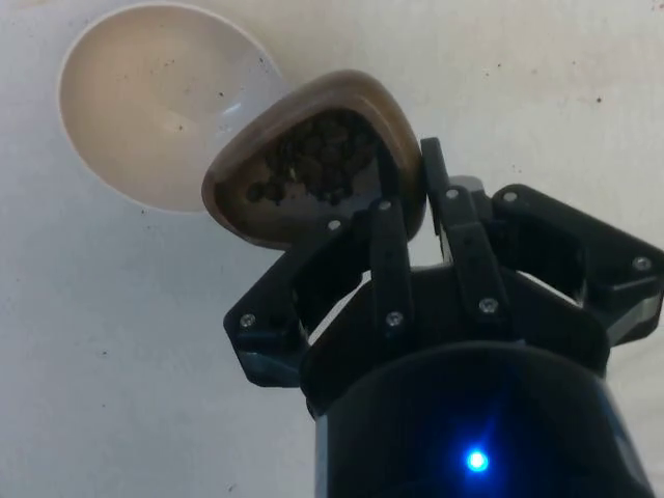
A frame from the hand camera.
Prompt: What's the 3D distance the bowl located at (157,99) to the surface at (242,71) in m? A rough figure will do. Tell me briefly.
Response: Around 0.05 meters, point to point.

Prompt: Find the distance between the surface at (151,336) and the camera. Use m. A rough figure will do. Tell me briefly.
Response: Roughly 0.50 meters from the viewpoint.

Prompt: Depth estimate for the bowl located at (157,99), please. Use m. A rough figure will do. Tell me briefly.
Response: Close to 0.37 meters.

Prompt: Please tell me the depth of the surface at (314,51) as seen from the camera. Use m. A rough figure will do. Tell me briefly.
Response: 0.36 meters.

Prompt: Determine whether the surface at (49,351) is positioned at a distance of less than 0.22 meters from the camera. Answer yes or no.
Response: no

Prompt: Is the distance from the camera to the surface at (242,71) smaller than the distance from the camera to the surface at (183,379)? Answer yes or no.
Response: yes

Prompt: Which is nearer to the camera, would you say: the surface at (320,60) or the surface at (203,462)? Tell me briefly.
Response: the surface at (320,60)

